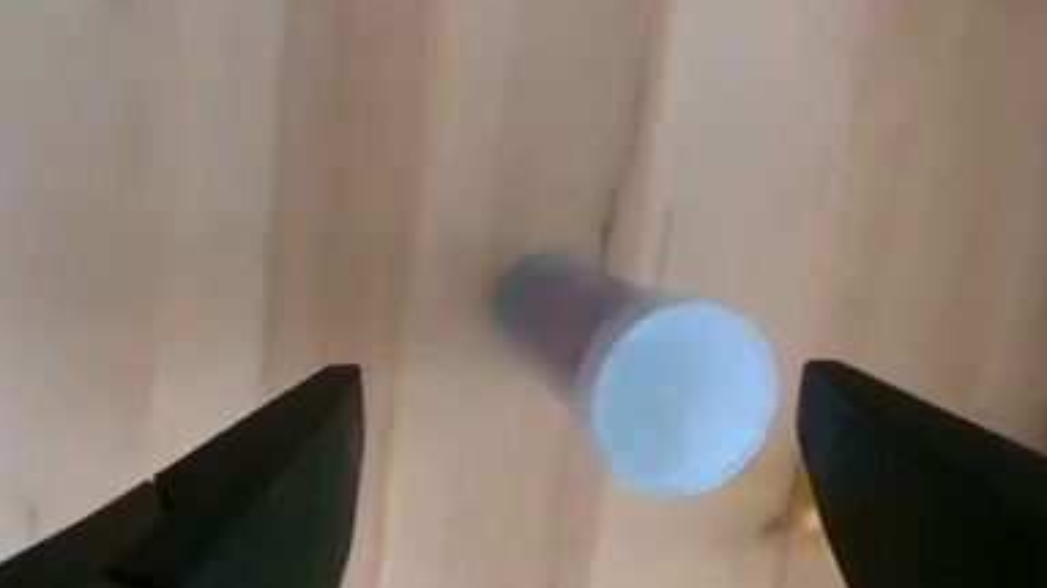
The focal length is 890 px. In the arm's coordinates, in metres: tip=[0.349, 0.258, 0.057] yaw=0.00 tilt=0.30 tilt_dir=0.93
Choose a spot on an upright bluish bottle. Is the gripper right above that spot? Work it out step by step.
Upright bluish bottle: at (662, 389)
Going straight down, the gripper lands at: (599, 404)
Error right in the image: about 0.008 m
Error up in the image: about 0.001 m
Image right, in the arm's axes = (cos(yaw), sin(yaw)) = (cos(0.00), sin(0.00)) = (1.000, 0.000)
Image up, in the arm's axes = (-sin(yaw), cos(yaw)) = (0.000, 1.000)
Move = error right * image right + error up * image up = 0.008 * (1.000, 0.000) + 0.001 * (0.000, 1.000) = (0.008, 0.001) m
New position = tip + move = (0.349, 0.258) + (0.008, 0.001) = (0.357, 0.259) m
Length of the move = sqrt(0.008^2 + 0.001^2) = 0.008 m
Lined up (within 0.02 m)? 0.008 < 0.02, so yes
